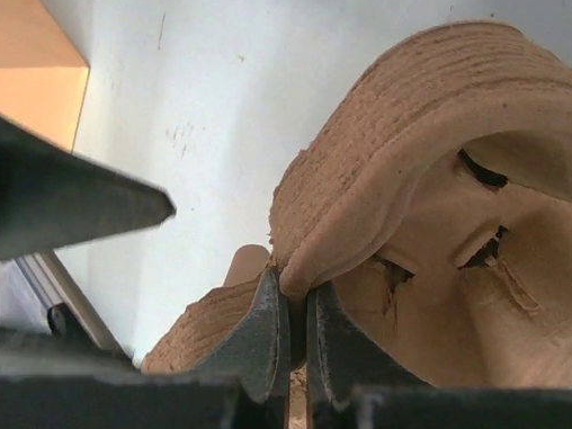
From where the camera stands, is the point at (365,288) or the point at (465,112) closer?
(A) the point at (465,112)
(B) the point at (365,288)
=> A
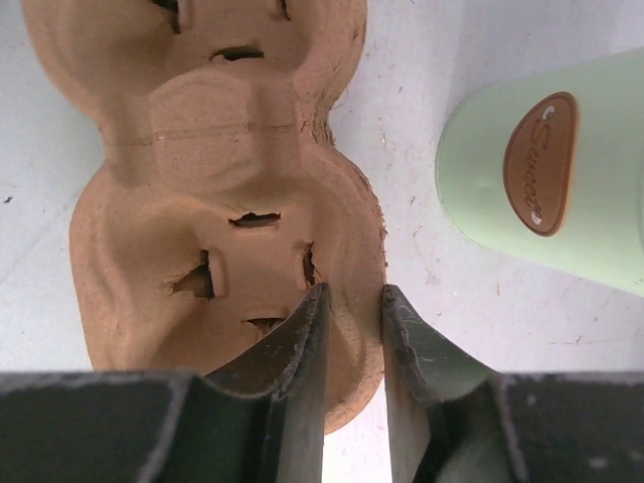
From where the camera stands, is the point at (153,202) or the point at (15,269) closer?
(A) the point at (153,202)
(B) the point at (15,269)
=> A
